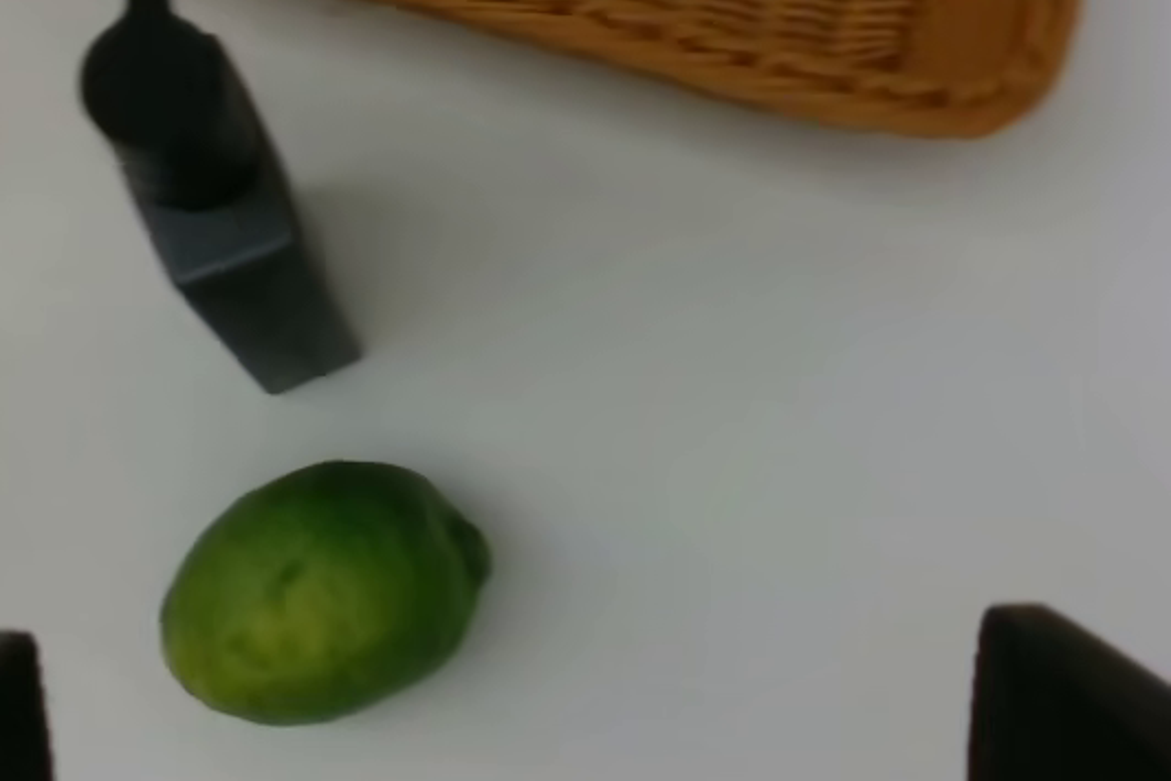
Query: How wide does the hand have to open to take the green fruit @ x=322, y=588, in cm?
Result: roughly 8.5 cm
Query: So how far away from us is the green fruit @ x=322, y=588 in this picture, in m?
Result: Roughly 0.323 m.
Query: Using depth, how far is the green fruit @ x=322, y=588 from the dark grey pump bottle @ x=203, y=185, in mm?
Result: Best guess: 103 mm.
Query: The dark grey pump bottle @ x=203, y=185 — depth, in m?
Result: Maybe 0.287 m.
